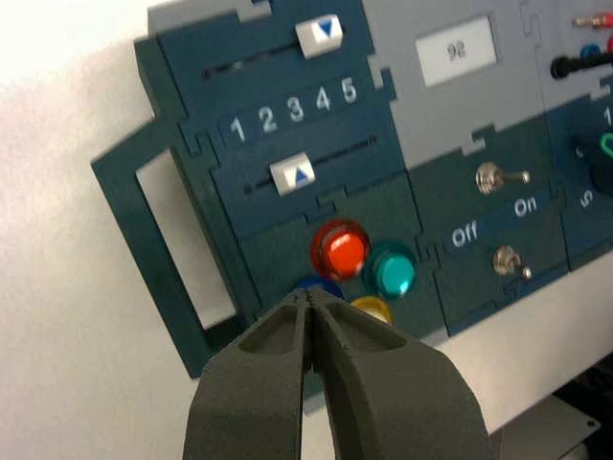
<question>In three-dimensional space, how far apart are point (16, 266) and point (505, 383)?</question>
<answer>Straight-line distance, point (16, 266) to point (505, 383): 425 millimeters.</answer>
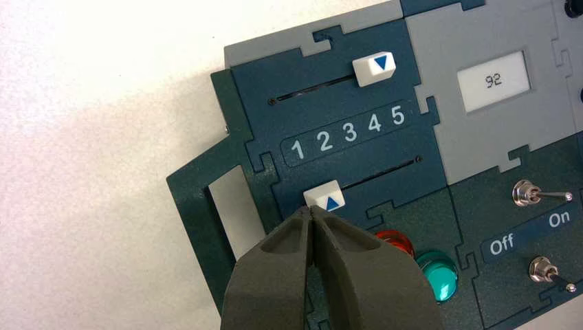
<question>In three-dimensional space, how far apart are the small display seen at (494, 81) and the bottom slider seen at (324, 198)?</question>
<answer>Straight-line distance, the small display seen at (494, 81) to the bottom slider seen at (324, 198): 130 millimeters.</answer>
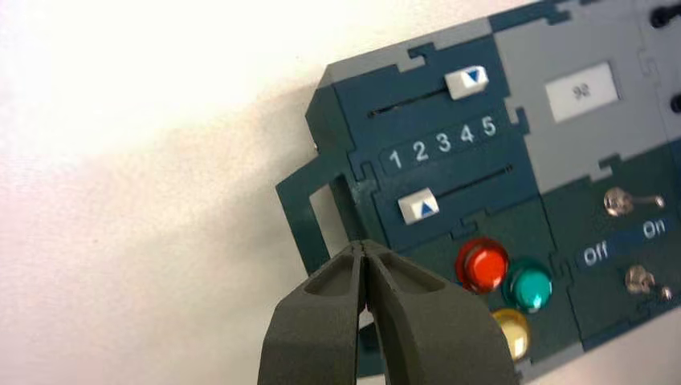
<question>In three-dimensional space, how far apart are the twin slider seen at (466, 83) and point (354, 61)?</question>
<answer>Straight-line distance, the twin slider seen at (466, 83) to point (354, 61): 61 millimeters.</answer>
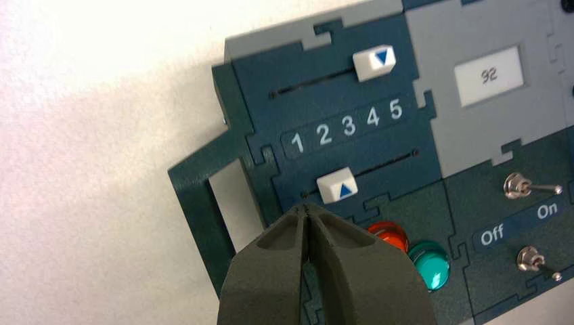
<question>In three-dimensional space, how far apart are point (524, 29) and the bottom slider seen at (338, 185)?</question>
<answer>Straight-line distance, point (524, 29) to the bottom slider seen at (338, 185): 158 millimeters.</answer>
